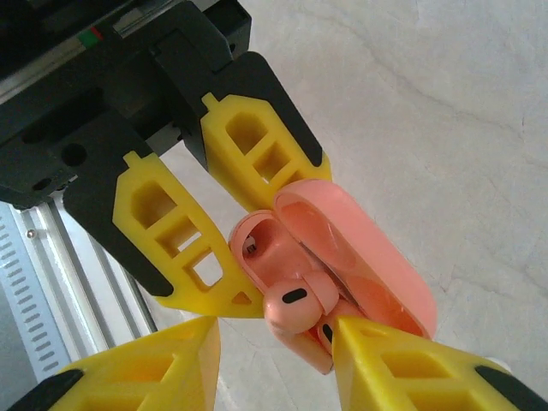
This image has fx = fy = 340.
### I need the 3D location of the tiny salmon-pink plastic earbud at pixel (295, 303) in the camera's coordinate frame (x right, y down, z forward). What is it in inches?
(0.3, 1.0, 3.5)

